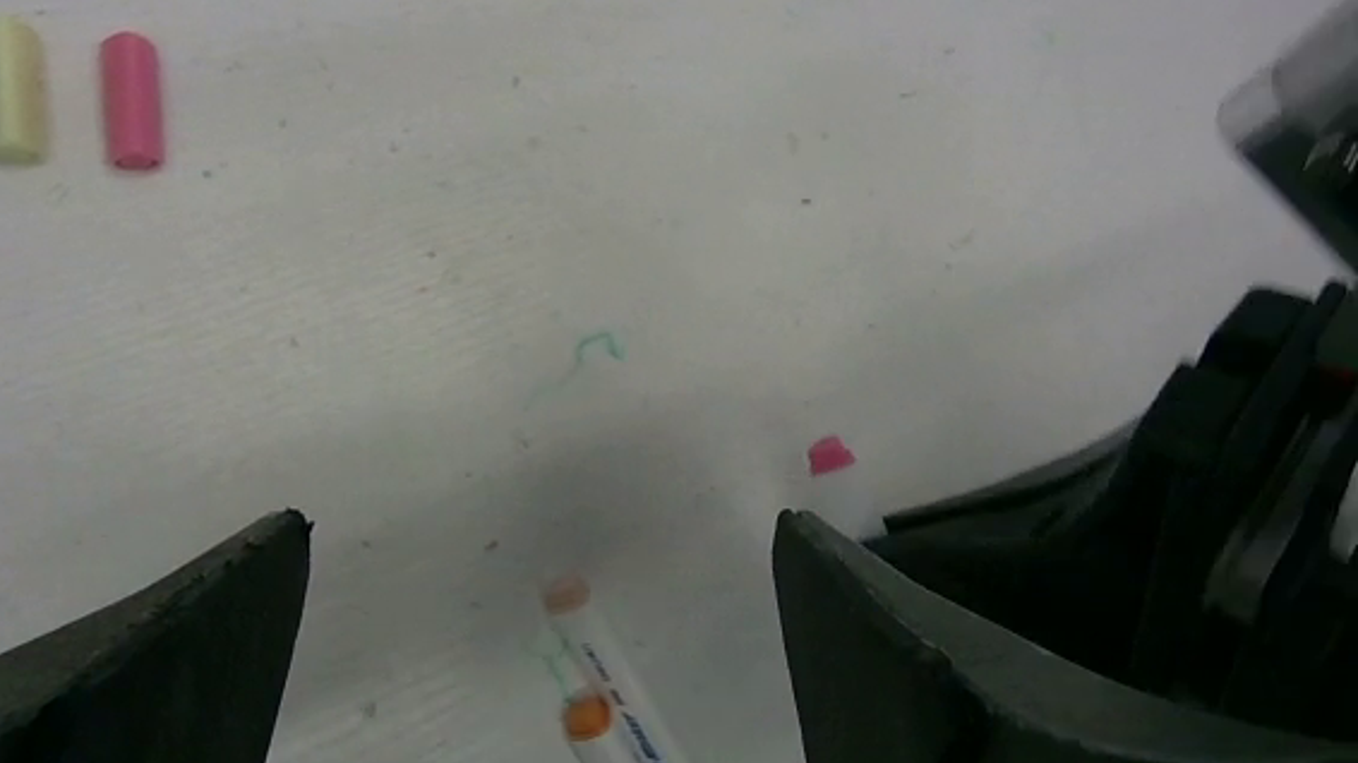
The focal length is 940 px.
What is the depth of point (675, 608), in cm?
27.3
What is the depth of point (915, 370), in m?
0.329
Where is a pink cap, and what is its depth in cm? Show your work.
Pixel: (128, 61)
Endpoints: (126, 32), (137, 168)
Apparent size = √((137 − 126)² + (168 − 32)²) = 136 px
True size ≈ 3.2 cm
Depth = focal length × true size ÷ apparent size = 940 × 3.2 ÷ 136 = 22.1 cm
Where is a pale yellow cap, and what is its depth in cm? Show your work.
Pixel: (10, 63)
Endpoints: (5, 15), (18, 163)
Apparent size = √((18 − 5)² + (163 − 15)²) = 149 px
True size ≈ 3.3 cm
Depth = focal length × true size ÷ apparent size = 940 × 3.3 ÷ 149 = 20.8 cm
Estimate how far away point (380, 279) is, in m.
0.248
